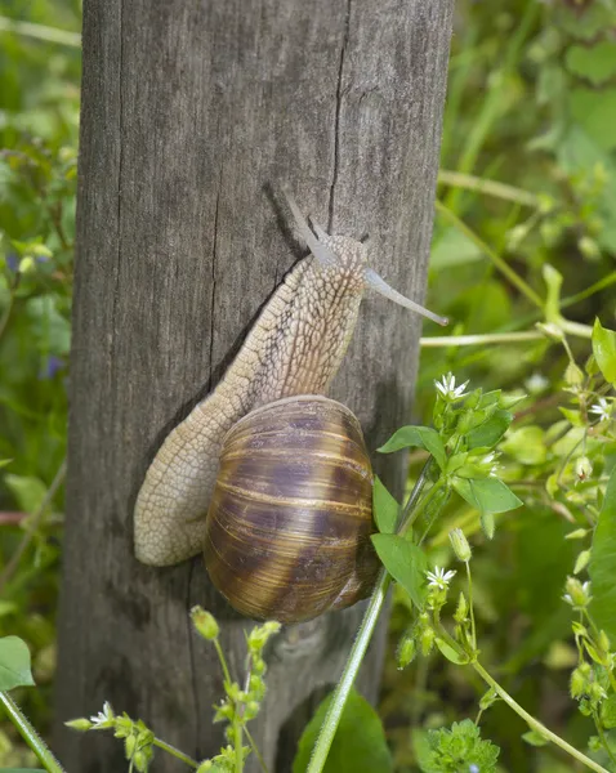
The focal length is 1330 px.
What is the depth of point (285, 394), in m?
0.251
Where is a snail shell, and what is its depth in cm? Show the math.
Pixel: (291, 512)
Edges: (281, 620), (304, 396)
Size in the image = sqrt((304 - 281)**2 + (620 - 396)**2) = 225 px
Real size ~ 4.0 cm
Depth = focal length * real size / size in the image = 1330 * 4.0 / 225 = 23.6 cm
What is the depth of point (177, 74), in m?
0.227
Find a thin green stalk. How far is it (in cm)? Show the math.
Pixel: (361, 640)
Edges: (312, 772), (431, 458)
Size in the image = sqrt((431 - 312)**2 + (772 - 458)**2) = 336 px
Real size ~ 6.0 cm
Depth = focal length * real size / size in the image = 1330 * 6.0 / 336 = 23.8 cm
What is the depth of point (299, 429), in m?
0.238
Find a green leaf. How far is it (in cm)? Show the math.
Pixel: (404, 563)
Edges: (384, 535), (423, 603)
Size in the image = sqrt((423 - 384)**2 + (603 - 535)**2) = 78 px
Real size ~ 1.4 cm
Depth = focal length * real size / size in the image = 1330 * 1.4 / 78 = 23.9 cm
